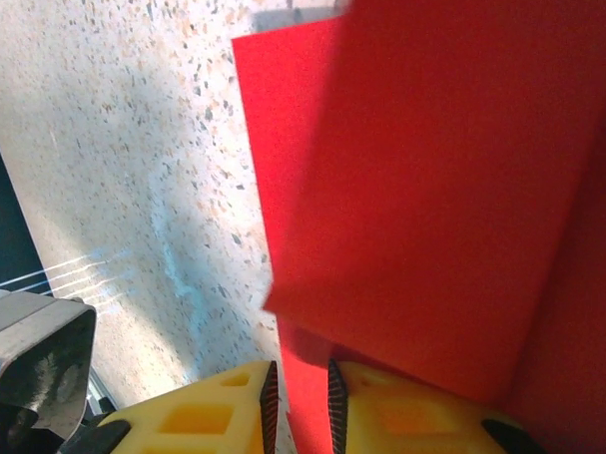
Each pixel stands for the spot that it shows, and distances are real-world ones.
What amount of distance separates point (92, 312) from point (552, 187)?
0.118 m

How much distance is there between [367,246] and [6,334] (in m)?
0.085

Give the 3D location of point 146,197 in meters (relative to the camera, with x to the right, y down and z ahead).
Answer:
(-0.063, -0.012, 0.157)

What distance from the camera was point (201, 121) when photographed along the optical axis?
0.107 meters

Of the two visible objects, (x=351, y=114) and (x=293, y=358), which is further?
(x=293, y=358)

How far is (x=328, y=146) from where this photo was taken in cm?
7.1

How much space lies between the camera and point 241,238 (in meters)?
0.111

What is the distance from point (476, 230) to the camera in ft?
0.184

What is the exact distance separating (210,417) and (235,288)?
57 millimetres

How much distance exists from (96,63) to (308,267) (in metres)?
0.128

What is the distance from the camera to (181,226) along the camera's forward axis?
0.139 meters

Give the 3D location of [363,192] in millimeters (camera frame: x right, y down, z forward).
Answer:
(11, -6, 68)

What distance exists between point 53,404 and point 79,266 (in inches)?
10.05

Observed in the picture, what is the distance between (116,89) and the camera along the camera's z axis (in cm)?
14.5

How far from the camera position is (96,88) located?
0.160 meters

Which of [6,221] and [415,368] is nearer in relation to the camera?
[415,368]

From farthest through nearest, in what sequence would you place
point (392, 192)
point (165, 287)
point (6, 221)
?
point (6, 221) > point (165, 287) > point (392, 192)

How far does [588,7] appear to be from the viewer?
42 mm

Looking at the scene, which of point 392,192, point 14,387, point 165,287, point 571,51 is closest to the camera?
point 571,51

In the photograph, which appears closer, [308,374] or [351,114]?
[351,114]

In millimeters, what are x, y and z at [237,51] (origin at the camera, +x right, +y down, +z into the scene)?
(-14, -37, 83)

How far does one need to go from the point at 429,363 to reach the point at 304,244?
0.034 meters

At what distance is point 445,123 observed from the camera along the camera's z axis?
55 mm
